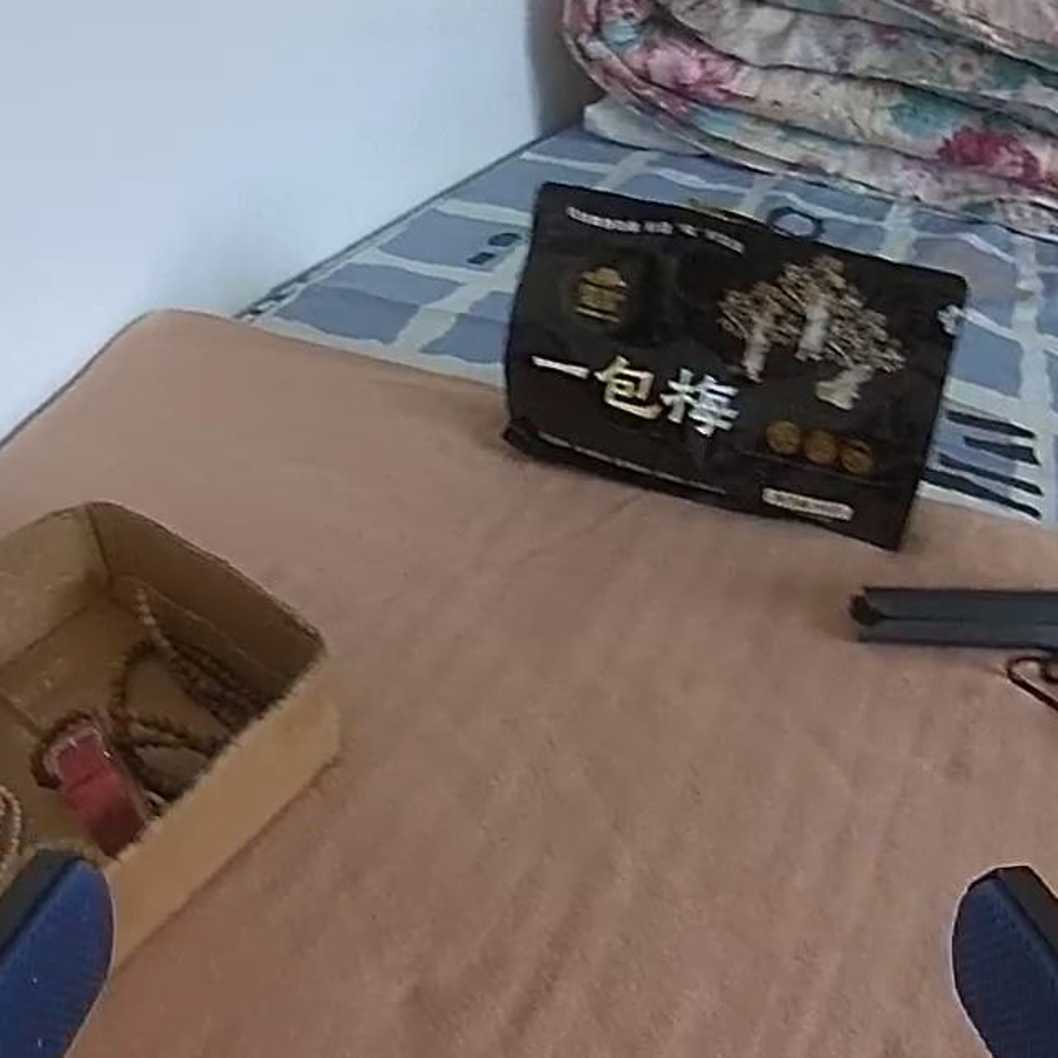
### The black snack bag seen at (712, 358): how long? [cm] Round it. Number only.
23

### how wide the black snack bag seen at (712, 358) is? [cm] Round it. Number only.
15

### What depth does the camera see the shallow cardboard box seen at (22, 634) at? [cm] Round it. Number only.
44

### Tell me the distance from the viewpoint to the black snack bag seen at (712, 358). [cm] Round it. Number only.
52

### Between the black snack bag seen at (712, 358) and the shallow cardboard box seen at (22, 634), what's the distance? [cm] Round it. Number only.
37

